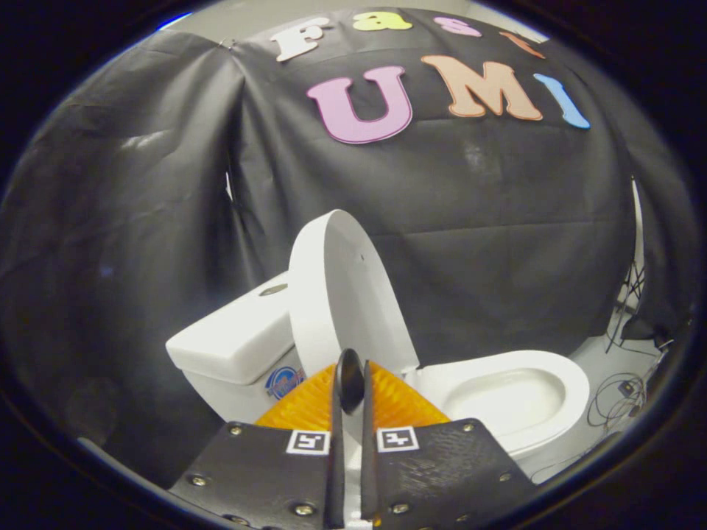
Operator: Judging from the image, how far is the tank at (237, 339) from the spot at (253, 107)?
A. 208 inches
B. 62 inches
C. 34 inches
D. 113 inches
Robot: C
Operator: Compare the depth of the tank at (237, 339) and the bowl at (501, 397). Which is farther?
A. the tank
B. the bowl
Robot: B
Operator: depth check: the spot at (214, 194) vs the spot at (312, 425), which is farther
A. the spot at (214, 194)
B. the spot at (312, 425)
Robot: A
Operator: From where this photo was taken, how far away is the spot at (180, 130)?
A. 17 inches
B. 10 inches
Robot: A
